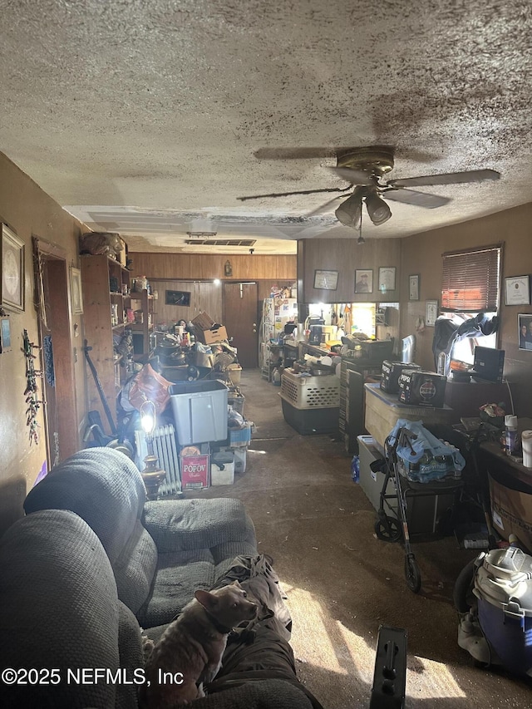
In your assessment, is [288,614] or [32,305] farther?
[32,305]

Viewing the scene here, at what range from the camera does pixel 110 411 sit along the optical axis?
453cm

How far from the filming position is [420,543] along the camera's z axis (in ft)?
10.2

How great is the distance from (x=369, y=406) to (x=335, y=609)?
1.82 m

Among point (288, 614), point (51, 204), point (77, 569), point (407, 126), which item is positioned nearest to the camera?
point (77, 569)

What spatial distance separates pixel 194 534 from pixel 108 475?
0.68 meters

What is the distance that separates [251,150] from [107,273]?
271 centimetres

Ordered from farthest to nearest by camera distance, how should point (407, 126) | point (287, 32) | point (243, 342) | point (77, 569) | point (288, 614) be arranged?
point (243, 342)
point (288, 614)
point (407, 126)
point (77, 569)
point (287, 32)

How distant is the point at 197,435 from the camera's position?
162 inches

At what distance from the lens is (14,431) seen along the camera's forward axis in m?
2.14

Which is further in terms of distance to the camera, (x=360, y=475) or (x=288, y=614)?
(x=360, y=475)

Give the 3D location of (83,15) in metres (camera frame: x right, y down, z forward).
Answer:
(-0.42, -0.78, 0.99)

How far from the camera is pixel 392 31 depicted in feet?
3.50

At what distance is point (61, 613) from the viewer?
1.16 m

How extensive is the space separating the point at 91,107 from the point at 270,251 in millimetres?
6992

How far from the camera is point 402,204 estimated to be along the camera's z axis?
3172 millimetres

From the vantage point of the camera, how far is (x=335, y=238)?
16.8ft

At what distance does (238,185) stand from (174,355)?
3382mm

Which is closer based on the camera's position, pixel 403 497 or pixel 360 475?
pixel 403 497

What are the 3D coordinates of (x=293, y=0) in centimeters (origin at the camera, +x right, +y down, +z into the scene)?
(6, -78, 96)

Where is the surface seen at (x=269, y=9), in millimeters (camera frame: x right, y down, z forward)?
(8, -783, 980)

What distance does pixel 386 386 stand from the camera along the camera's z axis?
373 centimetres

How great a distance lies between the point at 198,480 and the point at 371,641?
2.14 meters
